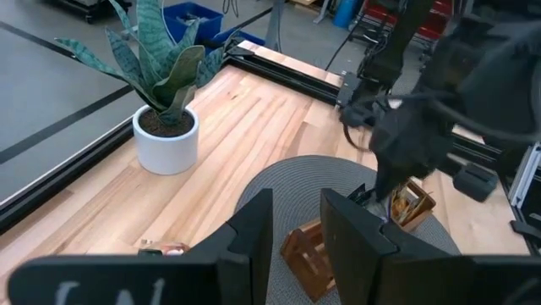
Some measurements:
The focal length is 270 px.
Q1. Can you tell how far the point at (x=385, y=216) is from the camera? In m, please. Number only.
A1. 0.385

Q2. Work out how far the point at (x=220, y=140) is from the camera's viewpoint. In m, please. Number only.
A2. 0.517

Q3. Tell me the distance from the viewpoint to the point at (x=443, y=141). In m, please. Number only.
A3. 0.273

Q4. Tell me the distance from the camera to the point at (x=465, y=47). In m, please. Number only.
A4. 0.233

Q5. How far is it from the point at (x=42, y=80) over to the point at (x=102, y=50)? In m, please. Number only.
A5. 0.589

Q6. whats closer to the camera the point at (x=510, y=92) or the point at (x=42, y=80)
A6. point at (x=510, y=92)

Q7. The point at (x=102, y=50) is how far from the camera? In m, please. Number only.
A7. 2.307

Q8. What's the spatial distance between the point at (x=443, y=141) and the point at (x=510, y=92)? In m, please. Number only.
A8. 0.075

